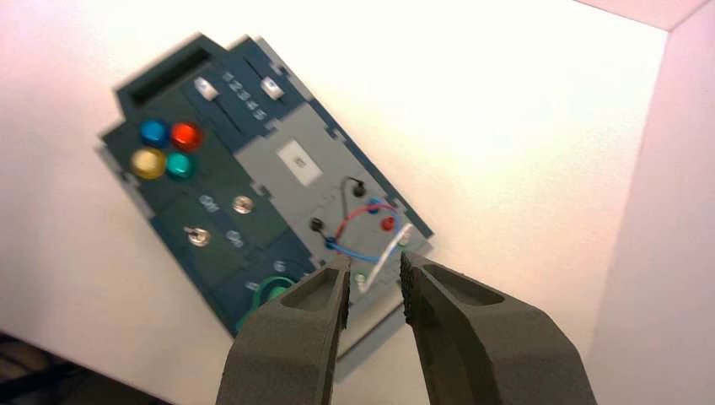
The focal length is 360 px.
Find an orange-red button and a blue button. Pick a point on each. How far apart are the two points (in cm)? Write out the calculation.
Orange-red button: at (187, 137), depth ~ 37.9 cm
Blue button: at (153, 130), depth ~ 37.9 cm
Gap in the image plane ~ 3.8 cm
Depth gap = 37.9 - 37.9 = 0.0 cm
Distance = sqrt(gap in the image plane**2 + depth gap**2) = sqrt(3.8**2 + 0.0**2) = 3.8 cm
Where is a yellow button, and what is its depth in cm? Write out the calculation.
Position in the image: (147, 158)
Opposite edges: (131, 163), (164, 163)
Size in pixels = 164 - 131 = 33 px
Actual size ~ 3.3 cm
Distance from the camera = focal length * actual size / size in pixels = 360 * 3.3 / 33 = 36.0 cm
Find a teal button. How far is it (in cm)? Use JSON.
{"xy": [180, 164], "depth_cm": 37.1}
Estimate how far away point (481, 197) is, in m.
0.472
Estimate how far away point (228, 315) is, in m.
0.350
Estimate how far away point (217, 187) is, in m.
0.377
